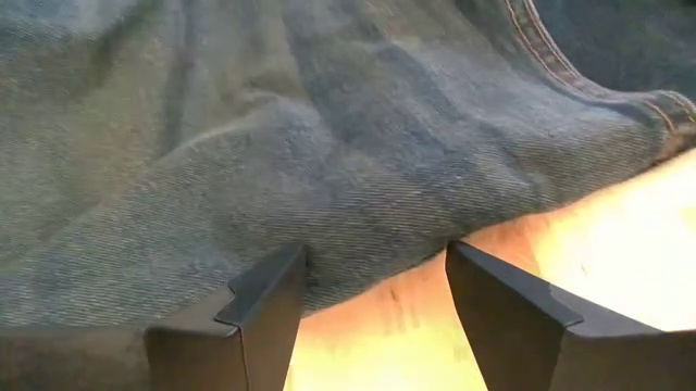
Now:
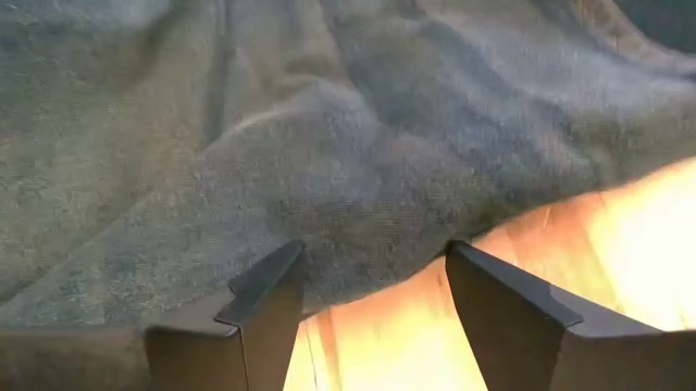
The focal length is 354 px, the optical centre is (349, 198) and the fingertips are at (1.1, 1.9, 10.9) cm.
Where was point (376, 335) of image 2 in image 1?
[331, 347]
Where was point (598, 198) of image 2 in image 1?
[542, 218]
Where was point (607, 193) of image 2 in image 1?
[549, 214]
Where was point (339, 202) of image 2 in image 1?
[289, 218]
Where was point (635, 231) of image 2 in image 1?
[576, 251]
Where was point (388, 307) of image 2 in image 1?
[343, 321]
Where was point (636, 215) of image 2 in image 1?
[577, 235]
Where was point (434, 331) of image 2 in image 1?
[387, 345]
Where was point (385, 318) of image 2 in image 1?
[340, 331]
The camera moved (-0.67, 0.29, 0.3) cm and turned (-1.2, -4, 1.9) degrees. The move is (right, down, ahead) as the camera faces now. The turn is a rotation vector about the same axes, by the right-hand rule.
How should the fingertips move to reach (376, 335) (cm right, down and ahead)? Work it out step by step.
Match in image 1: (331, 347)
Lens distortion: small
Corrected for the turn = (331, 347) rotated by (1.2, 4, -1.9) degrees = (361, 338)
Disparity in x = 361 - 376 = -15 px
Pixels from centre = 361 - 349 = 12 px
Depth = (focal length * move right - pixels from centre * move ahead) / disparity = (354 * (-0.67) - 12 * 0.3) / (-15) = (-237.18 - 3.6) / (-15) = -240.78 / (-15) = 16.1 cm
Right of the camera = (x - centre x) * depth / focal length = (376 - 349) * 16.1 / 354 = 1.2 cm
Down from the camera = (y - centre y) * depth / focal length = (335 - 198) * 16.1 / 354 = 6.2 cm
From the fingertips = (right, down, depth) - fingertips = (1.2, 6.2, 16.1) - (1.1, 1.9, 10.9) = (0.1, 4.3, 5.2) cm
Between the fingers? no
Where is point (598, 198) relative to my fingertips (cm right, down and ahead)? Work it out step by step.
Match in image 1: (542, 218)
Lens distortion: small
Corrected for the turn = (542, 218) rotated by (1.2, 4, -1.9) degrees = (576, 204)
Disparity in x = 576 - 598 = -22 px
Pixels from centre = 576 - 349 = 227 px
Depth = (focal length * move right - pixels from centre * move ahead) / disparity = (354 * (-0.67) - 227 * 0.3) / (-22) = (-237.18 - 68.1) / (-22) = -305.28 / (-22) = 13.9 cm
Right of the camera = (x - centre x) * depth / focal length = (598 - 349) * 13.9 / 354 = 9.8 cm
Down from the camera = (y - centre y) * depth / focal length = (198 - 198) * 13.9 / 354 = 0.0 cm
From the fingertips = (right, down, depth) - fingertips = (9.8, 0.0, 13.9) - (1.1, 1.9, 10.9) = (8.7, -1.9, 3.0) cm
Between the fingers? no
